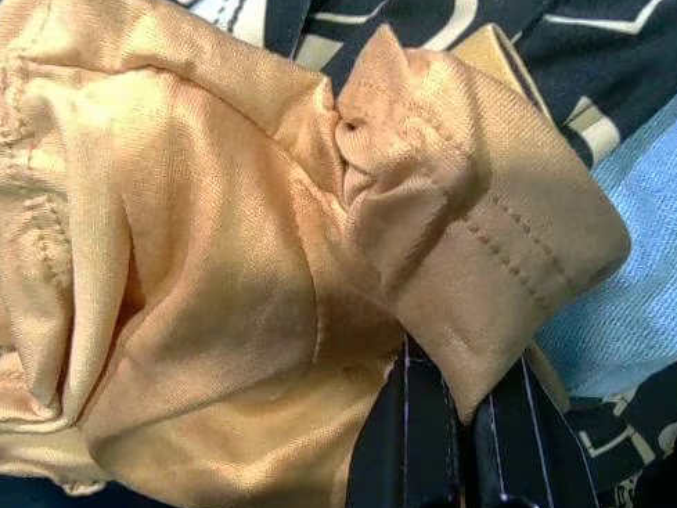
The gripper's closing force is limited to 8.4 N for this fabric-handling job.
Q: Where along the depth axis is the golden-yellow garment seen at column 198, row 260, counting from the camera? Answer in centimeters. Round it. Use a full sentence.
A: The range from the camera to the golden-yellow garment seen at column 198, row 260 is 9cm.
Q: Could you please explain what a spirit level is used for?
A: A spirit level is used to check whether a surface is perfectly horizontal or vertical.
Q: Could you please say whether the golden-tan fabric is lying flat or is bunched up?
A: The golden-tan fabric is bunched up and wrinkled.
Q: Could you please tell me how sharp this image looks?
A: Somewhat soft and grainy
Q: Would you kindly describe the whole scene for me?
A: A shiny golden-tan fabric item lies bunched up across much of the view, with part of it raised near dark gripper fingers at the bottom. Around it are a black fabric with cream-coloured patterns and a light blue fabric.
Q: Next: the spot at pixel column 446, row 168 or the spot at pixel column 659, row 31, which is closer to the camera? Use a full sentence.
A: Of the two, the spot at pixel column 446, row 168 and the spot at pixel column 659, row 31, the one nearest the camera is the spot at pixel column 446, row 168.
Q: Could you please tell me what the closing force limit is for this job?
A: The closing force limit is 8.4 N.
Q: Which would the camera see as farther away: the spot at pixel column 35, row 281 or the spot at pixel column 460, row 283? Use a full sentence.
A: Given the spot at pixel column 35, row 281 and the spot at pixel column 460, row 283, the farther one from the lens is the spot at pixel column 35, row 281.
